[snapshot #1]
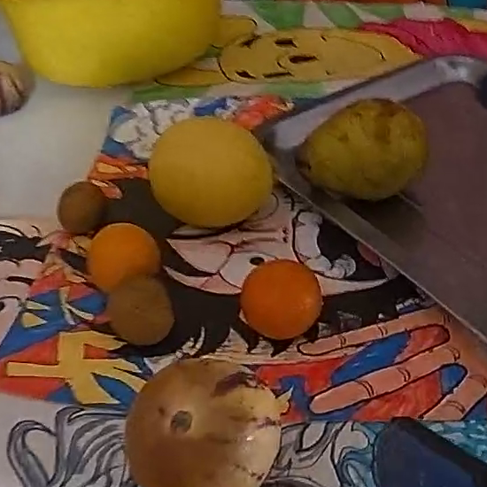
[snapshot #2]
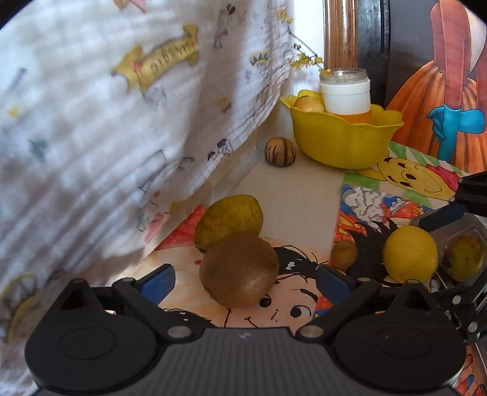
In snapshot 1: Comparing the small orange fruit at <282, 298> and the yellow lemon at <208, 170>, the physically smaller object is the small orange fruit.
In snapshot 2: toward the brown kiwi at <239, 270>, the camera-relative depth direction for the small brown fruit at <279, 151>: closer
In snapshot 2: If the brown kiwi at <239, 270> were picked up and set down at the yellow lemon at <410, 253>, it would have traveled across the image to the right.
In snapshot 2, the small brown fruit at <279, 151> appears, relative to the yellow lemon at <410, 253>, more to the left.
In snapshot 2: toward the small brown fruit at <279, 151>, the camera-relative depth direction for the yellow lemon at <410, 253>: farther
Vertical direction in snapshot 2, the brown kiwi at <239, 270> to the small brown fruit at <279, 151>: up.
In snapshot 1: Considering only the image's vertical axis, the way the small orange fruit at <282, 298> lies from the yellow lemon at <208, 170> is down.
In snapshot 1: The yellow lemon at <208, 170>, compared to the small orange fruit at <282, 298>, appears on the left side in the image.
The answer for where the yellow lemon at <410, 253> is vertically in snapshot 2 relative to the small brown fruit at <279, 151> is down.
